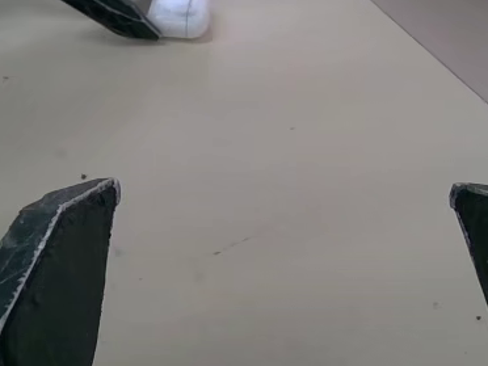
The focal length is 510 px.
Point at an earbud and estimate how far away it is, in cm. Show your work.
Position in the image: (180, 11)
Edge pixels: (147, 13), (209, 13)
Span in the image = 209 - 147 = 62 px
Real span ≈ 4.4 cm
Depth = focal length × real span / span in the image = 510 × 4.4 / 62 = 36.2 cm
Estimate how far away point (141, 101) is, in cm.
31.8
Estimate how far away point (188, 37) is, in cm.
37.0
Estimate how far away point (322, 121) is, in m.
0.318
